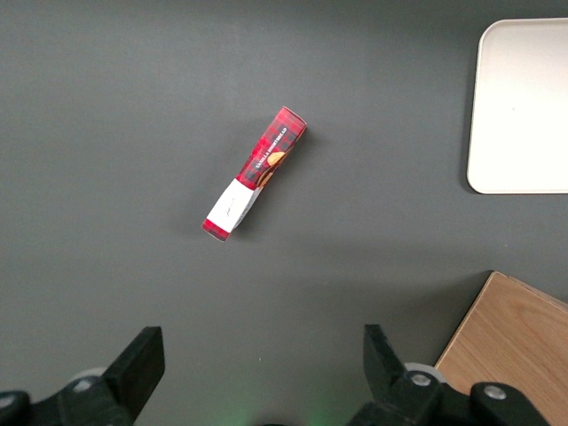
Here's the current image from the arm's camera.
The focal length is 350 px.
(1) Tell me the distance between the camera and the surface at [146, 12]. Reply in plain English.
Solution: The camera sees the surface at [146, 12] at a depth of 55 cm.
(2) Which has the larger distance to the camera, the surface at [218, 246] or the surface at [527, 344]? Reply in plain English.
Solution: Looking at the surface at [218, 246] and the surface at [527, 344], the one further back is the surface at [218, 246].
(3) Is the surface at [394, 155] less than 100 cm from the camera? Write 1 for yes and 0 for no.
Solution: 1
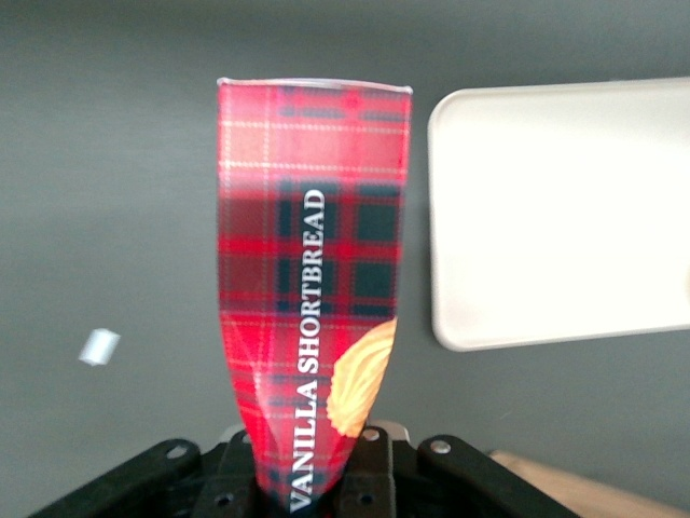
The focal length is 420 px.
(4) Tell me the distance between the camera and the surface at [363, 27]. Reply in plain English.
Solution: The camera sees the surface at [363, 27] at a depth of 39 cm.
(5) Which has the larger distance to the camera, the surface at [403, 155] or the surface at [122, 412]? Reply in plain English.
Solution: Looking at the surface at [403, 155] and the surface at [122, 412], the one further back is the surface at [122, 412].
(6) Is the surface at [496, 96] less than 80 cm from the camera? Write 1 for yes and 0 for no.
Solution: 1
